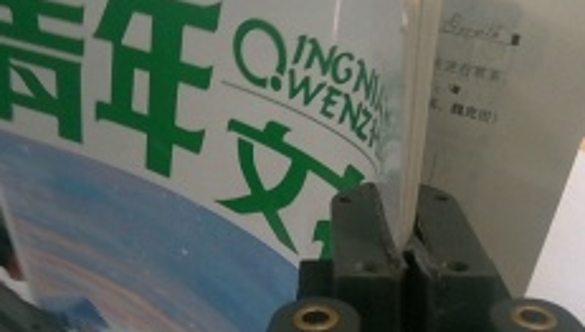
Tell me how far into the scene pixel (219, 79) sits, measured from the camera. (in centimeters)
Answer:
About 12.7 centimeters.
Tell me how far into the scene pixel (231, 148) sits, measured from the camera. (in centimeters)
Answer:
About 13.9 centimeters.
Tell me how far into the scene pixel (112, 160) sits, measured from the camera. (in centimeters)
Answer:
About 17.2 centimeters.
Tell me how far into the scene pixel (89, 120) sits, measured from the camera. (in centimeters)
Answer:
About 16.8 centimeters.
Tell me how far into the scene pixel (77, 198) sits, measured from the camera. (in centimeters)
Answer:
About 18.9 centimeters.
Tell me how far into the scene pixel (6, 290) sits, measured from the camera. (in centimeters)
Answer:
About 25.0 centimeters.
